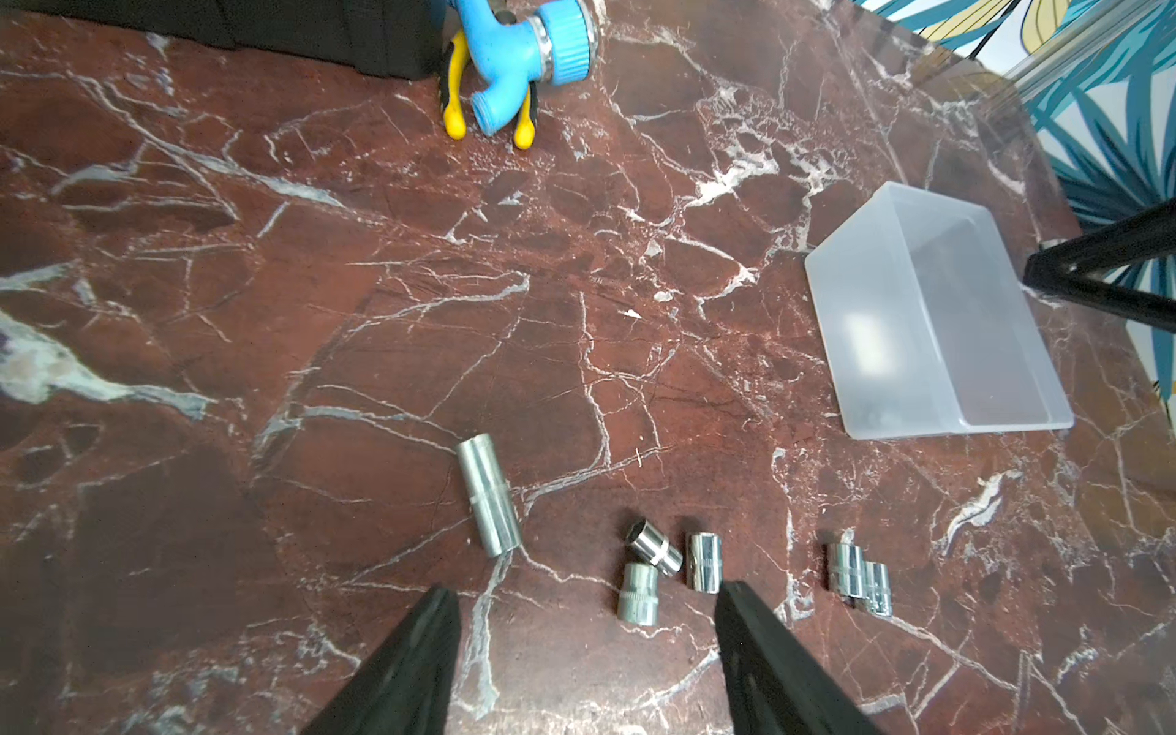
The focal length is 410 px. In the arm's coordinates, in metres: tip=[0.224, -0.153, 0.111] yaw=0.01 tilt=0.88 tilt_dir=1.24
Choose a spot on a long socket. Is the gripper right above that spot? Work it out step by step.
Long socket: at (487, 502)
Where the gripper would land: (501, 563)
Error right in the picture ≈ -0.010 m
Error up in the picture ≈ 0.024 m
Picture right, in the arm's axes = (cos(yaw), sin(yaw)) = (cos(0.01), sin(0.01)) = (1.000, 0.010)
Picture up, in the arm's axes = (-sin(yaw), cos(yaw)) = (-0.010, 1.000)
Move = error right × picture right + error up × picture up = -0.010 × (1.000, 0.010) + 0.024 × (-0.010, 1.000) = (-0.010, 0.024) m
Target = tip + move = (0.224, -0.153) + (-0.010, 0.024) = (0.214, -0.129) m
Distance to move = √((-0.010)² + 0.024²) = 0.026 m
Lined up (within 0.02 m)? 0.026 ≥ 0.02, so no
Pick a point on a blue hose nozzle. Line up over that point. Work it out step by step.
Blue hose nozzle: at (522, 52)
Where the gripper would land: (501, 563)
Error right in the picture ≈ -0.013 m (measured parallel to the ground, though from here the point appears right of the landing spot)
Error up in the picture ≈ 0.246 m
Picture right, in the arm's axes = (cos(yaw), sin(yaw)) = (cos(0.01), sin(0.01)) = (1.000, 0.010)
Picture up, in the arm's axes = (-sin(yaw), cos(yaw)) = (-0.010, 1.000)
Move = error right × picture right + error up × picture up = -0.013 × (1.000, 0.010) + 0.246 × (-0.010, 1.000) = (-0.015, 0.246) m
Target = tip + move = (0.224, -0.153) + (-0.015, 0.246) = (0.209, 0.093) m
Distance to move = √((-0.015)² + 0.246²) = 0.246 m
Lined up before the move (within 0.02 m)? 0.246 ≥ 0.02, so no
